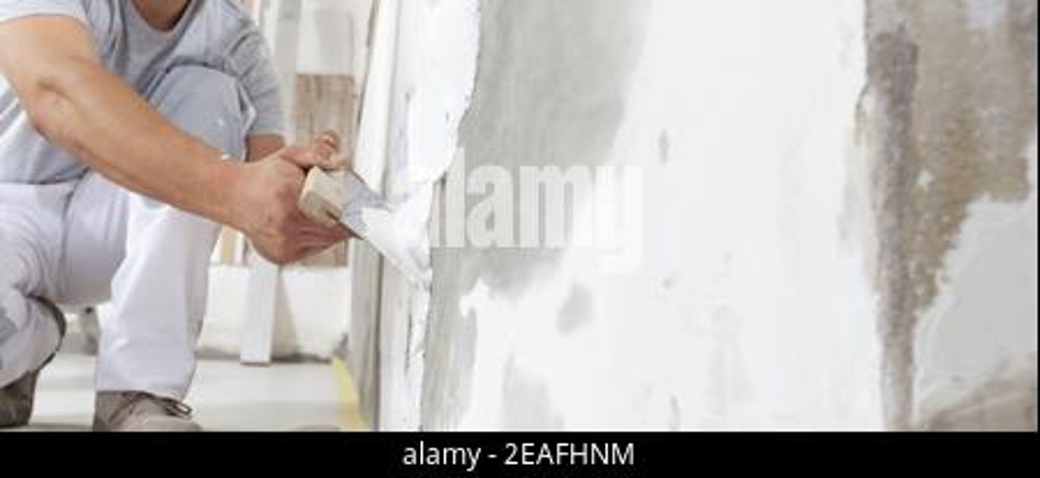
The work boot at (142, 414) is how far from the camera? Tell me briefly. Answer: The z-distance from the camera to the work boot at (142, 414) is 2.25 m.
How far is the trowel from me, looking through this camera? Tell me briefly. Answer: Measured from the camera, the trowel is 1.78 m away.
